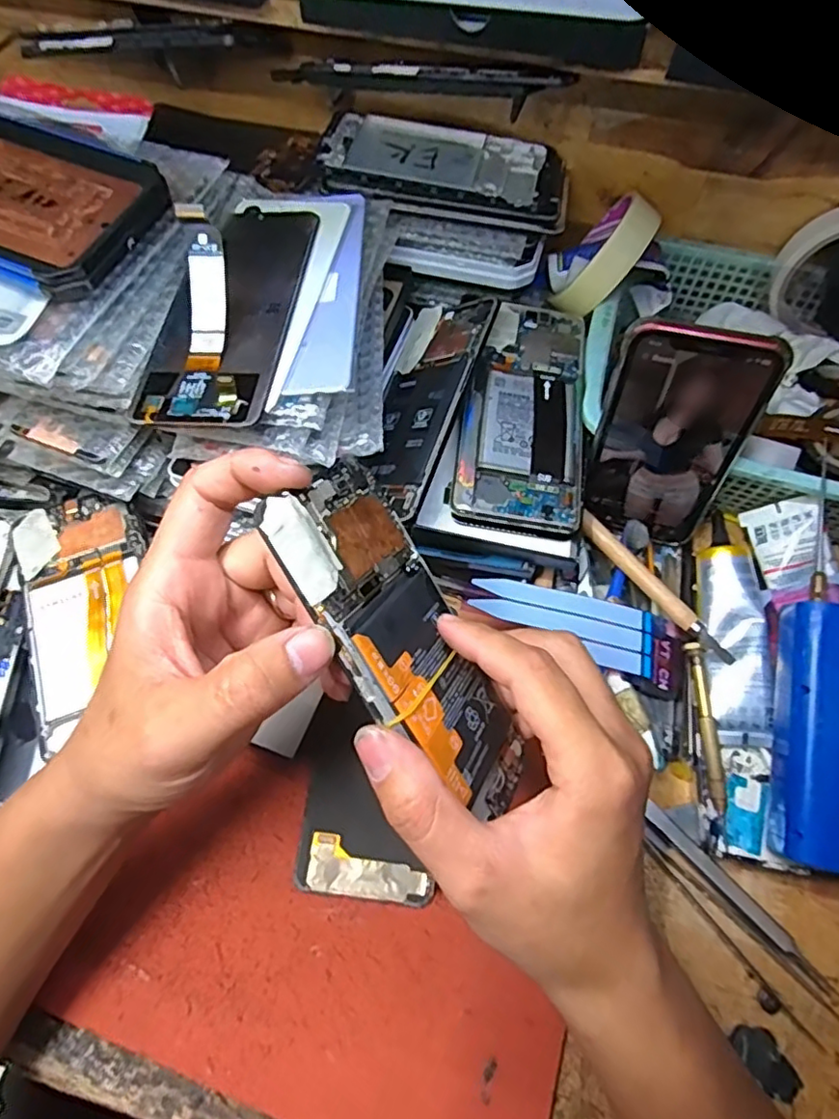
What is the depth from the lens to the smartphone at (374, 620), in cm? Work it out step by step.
Edges: (307, 488), (503, 812)
True size across the view ≈ 15.1 cm
Size in the image = √((503 - 307)² + (812 - 488)²) = 379 px
Focal length ≈ 610 px
Depth = focal length · true size / size in the image = 610 · 15.1 / 379 = 24.3 cm
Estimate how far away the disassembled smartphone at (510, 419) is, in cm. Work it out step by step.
Edges: (540, 308), (513, 529)
True size across the view ≈ 13.7 cm
Size in the image = √((540 - 513)² + (529 - 308)²) = 223 px
Depth = focal length · true size / size in the image = 610 · 13.7 / 223 = 37.5 cm
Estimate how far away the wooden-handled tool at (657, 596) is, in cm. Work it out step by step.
Edges: (581, 519), (731, 663)
True size across the view ≈ 12.6 cm
Size in the image = √((731 - 581)² + (663 - 519)²) = 208 px
Depth = focal length · true size / size in the image = 610 · 12.6 / 208 = 37.0 cm
